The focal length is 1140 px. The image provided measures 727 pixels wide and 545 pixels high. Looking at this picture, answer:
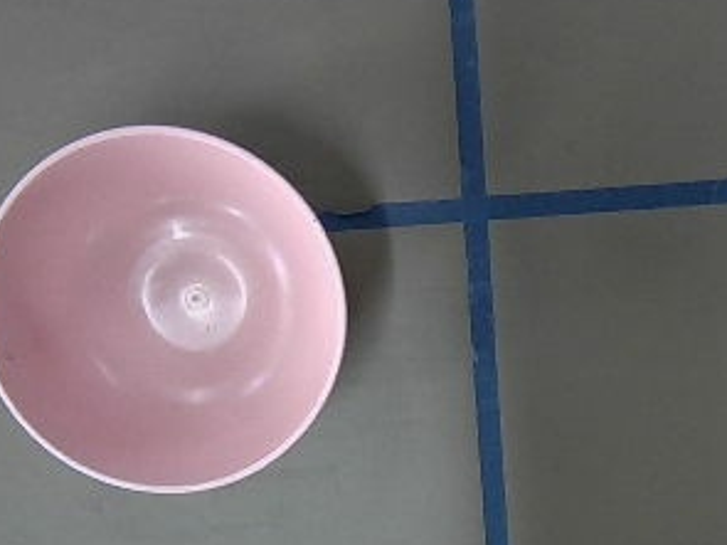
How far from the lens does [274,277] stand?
467mm

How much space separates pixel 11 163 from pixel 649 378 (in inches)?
10.80

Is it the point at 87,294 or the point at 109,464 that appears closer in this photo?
the point at 109,464

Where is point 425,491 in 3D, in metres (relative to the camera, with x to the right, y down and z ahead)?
(0.026, 0.094, 0.482)

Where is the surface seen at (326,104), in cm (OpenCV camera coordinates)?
(-1.4, -6.6, 47.0)

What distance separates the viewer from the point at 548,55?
0.46 m

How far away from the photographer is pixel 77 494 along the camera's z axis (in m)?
0.49

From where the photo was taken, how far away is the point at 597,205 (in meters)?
0.47

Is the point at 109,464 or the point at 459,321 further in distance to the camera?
the point at 459,321

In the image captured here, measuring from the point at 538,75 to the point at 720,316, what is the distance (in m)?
0.12

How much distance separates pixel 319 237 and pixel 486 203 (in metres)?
0.08

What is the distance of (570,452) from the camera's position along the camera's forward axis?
0.47m

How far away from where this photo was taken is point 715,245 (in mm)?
462

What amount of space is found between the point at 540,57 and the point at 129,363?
0.21m

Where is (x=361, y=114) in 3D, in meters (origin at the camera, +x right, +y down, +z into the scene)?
(0.000, -0.063, 0.469)

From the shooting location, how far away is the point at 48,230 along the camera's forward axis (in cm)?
44.8

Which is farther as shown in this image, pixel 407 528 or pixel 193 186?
pixel 407 528

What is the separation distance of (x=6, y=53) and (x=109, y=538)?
203mm

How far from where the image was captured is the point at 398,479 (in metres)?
0.48

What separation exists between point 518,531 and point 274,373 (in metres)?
0.12

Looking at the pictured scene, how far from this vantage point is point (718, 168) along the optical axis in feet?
1.51
